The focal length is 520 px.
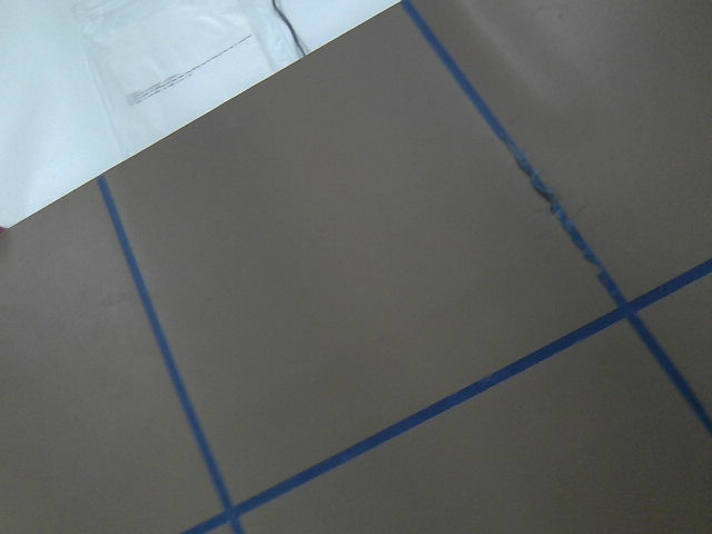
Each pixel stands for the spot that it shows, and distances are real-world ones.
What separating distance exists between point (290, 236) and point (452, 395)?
22.0 centimetres

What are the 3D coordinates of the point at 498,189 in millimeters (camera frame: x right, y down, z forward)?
(136, -77, 494)

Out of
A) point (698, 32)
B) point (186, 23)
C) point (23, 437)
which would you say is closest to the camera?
point (698, 32)

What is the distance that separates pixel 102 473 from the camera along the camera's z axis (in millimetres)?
505

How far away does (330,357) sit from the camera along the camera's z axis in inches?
19.19

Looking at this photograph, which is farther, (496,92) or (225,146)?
(225,146)

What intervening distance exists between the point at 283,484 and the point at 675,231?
0.414 meters

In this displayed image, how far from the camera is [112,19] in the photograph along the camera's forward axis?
30.92 inches

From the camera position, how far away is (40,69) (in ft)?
2.596

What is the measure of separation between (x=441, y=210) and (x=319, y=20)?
378 millimetres

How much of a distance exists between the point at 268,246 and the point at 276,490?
232 millimetres

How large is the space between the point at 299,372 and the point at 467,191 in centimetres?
23.6

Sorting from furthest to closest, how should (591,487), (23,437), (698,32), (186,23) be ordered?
1. (186,23)
2. (23,437)
3. (698,32)
4. (591,487)

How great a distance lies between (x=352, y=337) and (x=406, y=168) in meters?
0.177

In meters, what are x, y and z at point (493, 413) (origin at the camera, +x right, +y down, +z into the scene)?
(0.118, 0.124, 0.447)

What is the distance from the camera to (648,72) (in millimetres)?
492

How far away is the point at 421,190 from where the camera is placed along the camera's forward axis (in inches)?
20.07

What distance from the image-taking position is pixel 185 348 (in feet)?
1.703

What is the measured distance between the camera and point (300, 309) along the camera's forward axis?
50.4cm

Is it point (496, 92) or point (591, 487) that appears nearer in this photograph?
point (591, 487)

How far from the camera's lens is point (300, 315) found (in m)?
0.503

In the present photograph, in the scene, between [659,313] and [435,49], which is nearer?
[659,313]

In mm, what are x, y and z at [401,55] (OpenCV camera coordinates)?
(47, -229, 552)
